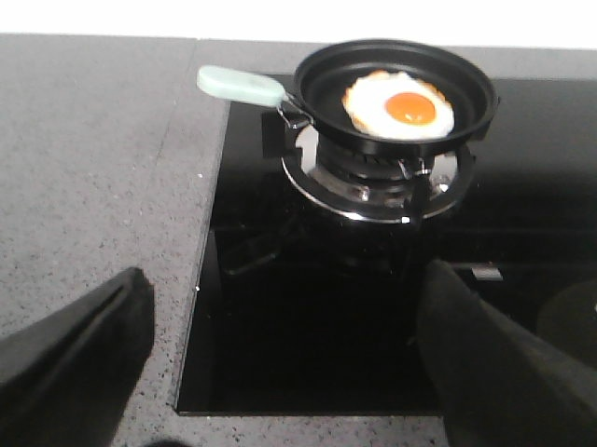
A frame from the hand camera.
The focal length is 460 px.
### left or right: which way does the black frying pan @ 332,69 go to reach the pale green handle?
Left.

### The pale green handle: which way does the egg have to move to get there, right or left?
Left.

